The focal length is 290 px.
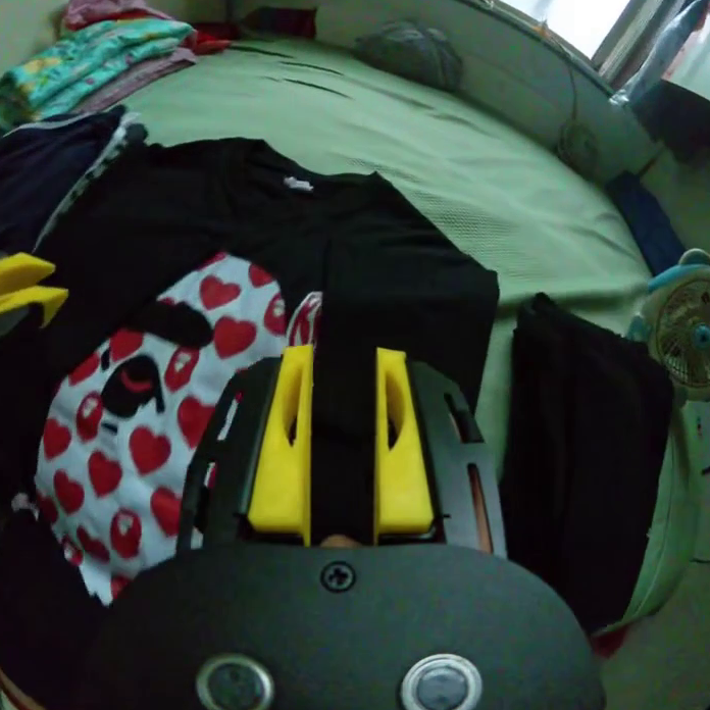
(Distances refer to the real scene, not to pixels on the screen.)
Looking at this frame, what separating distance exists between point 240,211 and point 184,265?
0.093 metres

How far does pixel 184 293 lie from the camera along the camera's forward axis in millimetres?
239

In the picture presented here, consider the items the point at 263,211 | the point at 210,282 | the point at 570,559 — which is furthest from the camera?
the point at 263,211

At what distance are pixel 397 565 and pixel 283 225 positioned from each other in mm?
321

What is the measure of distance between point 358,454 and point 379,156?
449 mm

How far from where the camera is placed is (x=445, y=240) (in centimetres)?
35.1

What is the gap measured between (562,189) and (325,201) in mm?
828

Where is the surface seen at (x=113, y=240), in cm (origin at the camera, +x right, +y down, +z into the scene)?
(-26.3, -12.8, 23.1)

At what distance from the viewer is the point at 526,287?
1.108 ft

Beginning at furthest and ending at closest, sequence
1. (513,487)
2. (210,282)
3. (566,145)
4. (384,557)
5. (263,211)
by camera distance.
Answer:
1. (566,145)
2. (263,211)
3. (210,282)
4. (513,487)
5. (384,557)

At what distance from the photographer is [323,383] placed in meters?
0.240

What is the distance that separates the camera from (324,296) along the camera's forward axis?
0.863 feet

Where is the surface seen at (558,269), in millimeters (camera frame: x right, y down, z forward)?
(352, -149, 411)

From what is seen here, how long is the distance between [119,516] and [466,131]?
1039 mm

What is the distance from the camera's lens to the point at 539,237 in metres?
0.438

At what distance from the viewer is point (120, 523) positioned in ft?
0.503

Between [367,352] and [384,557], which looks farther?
[367,352]

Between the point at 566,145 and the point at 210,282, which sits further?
the point at 566,145

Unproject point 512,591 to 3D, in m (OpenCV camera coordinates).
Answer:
(0.032, 0.047, 0.040)

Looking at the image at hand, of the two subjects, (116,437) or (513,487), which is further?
(513,487)

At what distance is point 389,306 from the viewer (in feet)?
0.898

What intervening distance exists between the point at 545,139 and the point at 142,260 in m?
1.452

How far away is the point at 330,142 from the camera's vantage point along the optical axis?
0.393 m
